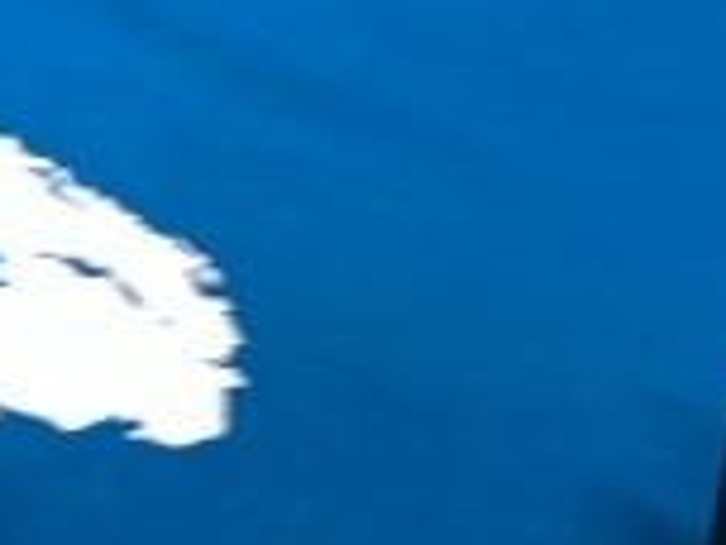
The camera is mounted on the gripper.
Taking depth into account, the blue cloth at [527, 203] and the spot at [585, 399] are 30 mm apart.
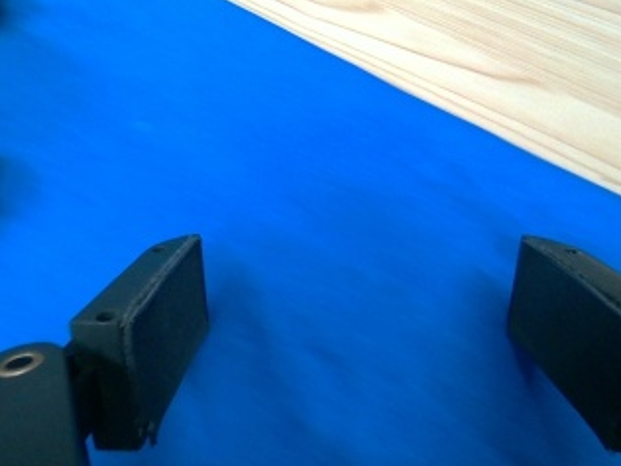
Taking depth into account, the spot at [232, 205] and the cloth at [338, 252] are 28 mm apart.
